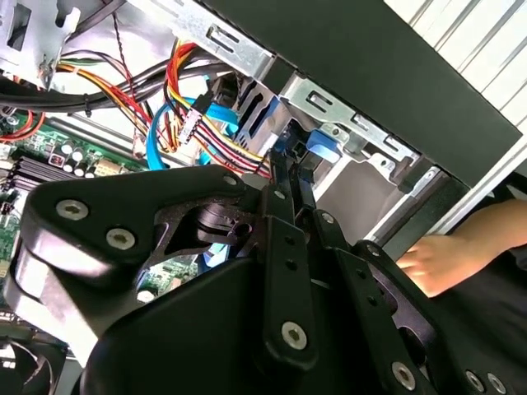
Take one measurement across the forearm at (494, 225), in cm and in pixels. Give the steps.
Actual span ≈ 7.0 cm
Edges: (485, 207), (506, 249)
Span in pixels = √((506 − 485)² + (249 − 207)²) = 47 px
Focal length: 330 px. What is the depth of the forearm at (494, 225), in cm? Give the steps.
Depth = focal length × actual span ÷ span in pixels = 330 × 7.0 ÷ 47 = 49.1 cm
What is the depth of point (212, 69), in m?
0.215
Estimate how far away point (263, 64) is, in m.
0.127
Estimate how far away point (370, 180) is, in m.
0.230
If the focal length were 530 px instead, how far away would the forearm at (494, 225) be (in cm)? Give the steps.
Depth = focal length × actual span ÷ span in pixels = 530 × 7.0 ÷ 47 = 78.9 cm
